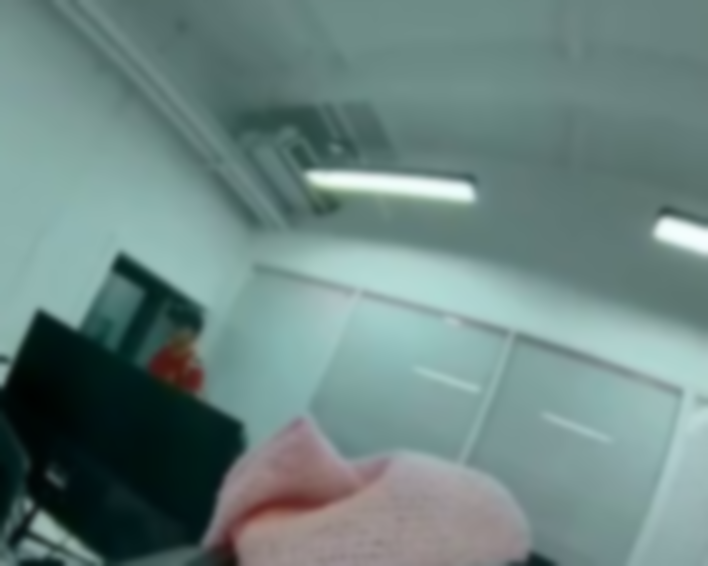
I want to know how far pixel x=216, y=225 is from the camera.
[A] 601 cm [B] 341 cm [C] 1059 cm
[B]
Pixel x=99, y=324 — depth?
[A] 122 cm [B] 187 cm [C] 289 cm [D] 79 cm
[C]
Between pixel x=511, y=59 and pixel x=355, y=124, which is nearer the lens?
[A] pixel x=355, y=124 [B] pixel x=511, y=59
[B]
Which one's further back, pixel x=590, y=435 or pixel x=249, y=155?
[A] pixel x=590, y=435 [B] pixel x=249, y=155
[B]
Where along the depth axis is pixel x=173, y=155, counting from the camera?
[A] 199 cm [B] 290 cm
[B]
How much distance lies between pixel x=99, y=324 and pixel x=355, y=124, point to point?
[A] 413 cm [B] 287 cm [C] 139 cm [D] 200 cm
[B]
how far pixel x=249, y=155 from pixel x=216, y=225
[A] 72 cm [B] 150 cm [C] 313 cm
[A]
